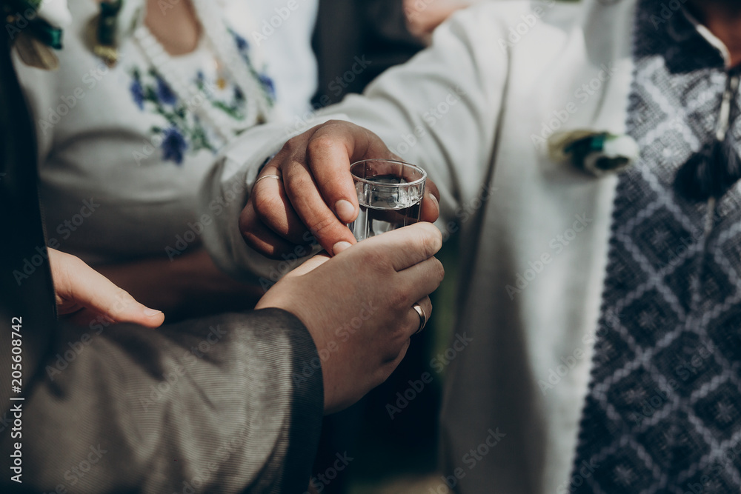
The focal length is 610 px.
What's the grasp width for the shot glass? 0.050 metres
